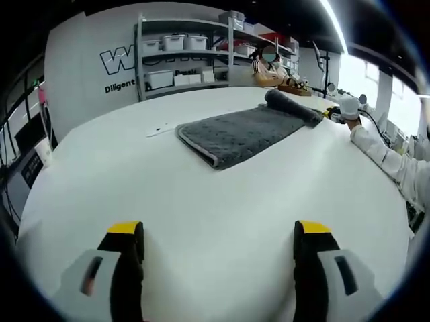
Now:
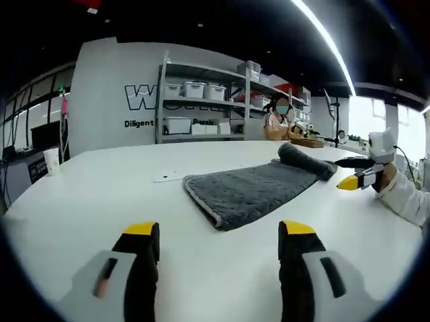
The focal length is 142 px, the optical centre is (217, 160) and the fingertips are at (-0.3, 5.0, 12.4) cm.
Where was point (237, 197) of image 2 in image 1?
[229, 139]
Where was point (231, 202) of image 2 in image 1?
[224, 144]
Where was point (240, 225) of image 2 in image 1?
[235, 163]
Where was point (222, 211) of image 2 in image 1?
[217, 152]
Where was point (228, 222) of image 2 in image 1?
[223, 161]
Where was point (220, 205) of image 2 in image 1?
[214, 147]
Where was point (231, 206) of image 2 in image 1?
[224, 147]
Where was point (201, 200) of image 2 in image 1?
[196, 144]
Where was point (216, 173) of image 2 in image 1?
[206, 119]
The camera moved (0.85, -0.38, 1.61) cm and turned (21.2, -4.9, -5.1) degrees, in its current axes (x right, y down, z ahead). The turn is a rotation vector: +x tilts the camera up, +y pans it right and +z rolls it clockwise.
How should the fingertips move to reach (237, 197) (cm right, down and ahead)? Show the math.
Match in image 1: (229, 139)
Lens distortion: small
Without the rotation = (229, 139) rotated by (-21.2, 4.9, 5.1) degrees = (241, 194)
Shift in x = 241 - 237 = 4 px, too small to triangulate
Estimated depth ~ 21.6 cm
Right of the camera ~ 3.1 cm
Down from the camera ~ 5.8 cm
From the fingertips = (right, down, depth) - fingertips = (3.1, 5.8, 21.6) - (-0.3, 5.0, 12.4) = (3.4, 0.8, 9.2) cm
Between the fingers? no
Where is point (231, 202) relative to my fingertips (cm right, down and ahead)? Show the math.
Match in image 1: (224, 144)
Lens distortion: small
Without the rotation = (224, 144) rotated by (-21.2, 4.9, 5.1) degrees = (236, 199)
Shift in x = 236 - 231 = 5 px, too small to triangulate
Estimated depth ~ 19.9 cm
Right of the camera ~ 2.0 cm
Down from the camera ~ 6.1 cm
From the fingertips = (right, down, depth) - fingertips = (2.0, 6.1, 19.9) - (-0.3, 5.0, 12.4) = (2.3, 1.1, 7.5) cm
Between the fingers? no
